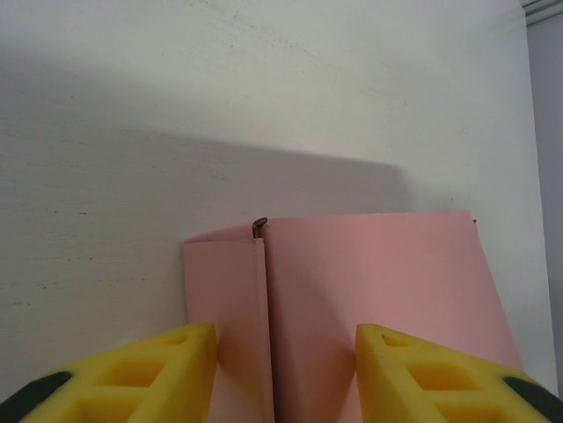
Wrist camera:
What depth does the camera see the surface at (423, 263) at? 4.7 in
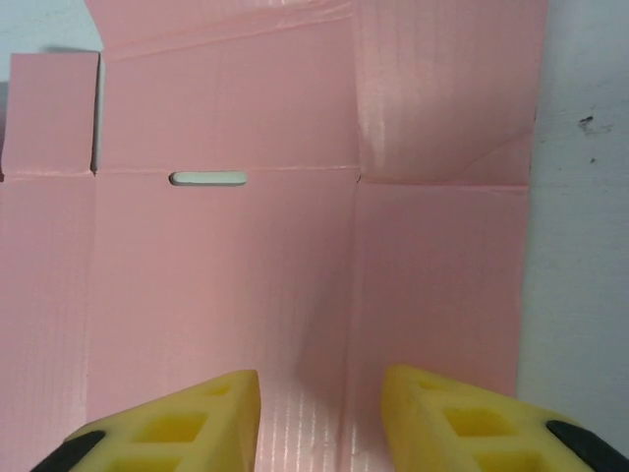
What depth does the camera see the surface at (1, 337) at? 5.9 in
